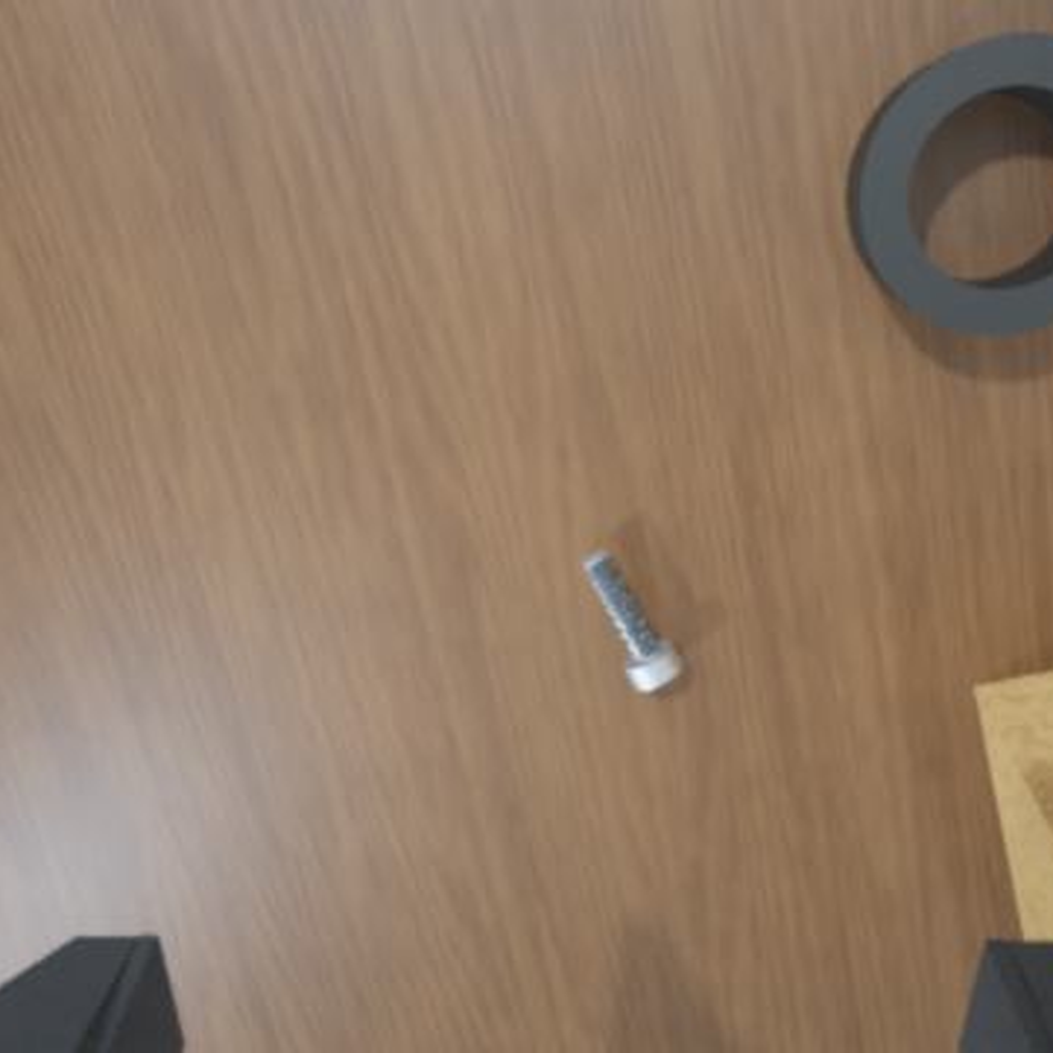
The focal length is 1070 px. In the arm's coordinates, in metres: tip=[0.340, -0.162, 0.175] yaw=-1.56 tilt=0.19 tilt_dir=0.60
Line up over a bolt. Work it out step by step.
Bolt: at (633, 627)
Spot straight below the gripper: (640, 560)
Gap right in the picture: about -0.001 m
Gap up in the picture: about -0.012 m
Picture right, in the arm's axes = (cos(yaw), sin(yaw)) = (cos(-1.56), sin(-1.56)) = (0.011, -1.000)
Picture up, in the arm's axes = (-sin(yaw), cos(yaw)) = (1.000, 0.011)
Move = gap right * picture right + gap up * picture up = -0.001 * (0.011, -1.000) + (-0.012) * (1.000, 0.011) = (-0.012, 0.001) m
New position = tip + move = (0.340, -0.162) + (-0.012, 0.001) = (0.328, -0.161) m
Length of the move = sqrt((-0.012)^2 + 0.001^2) = 0.012 m
Lined up before moving (within 0.02 m)? 0.012 < 0.02, so yes
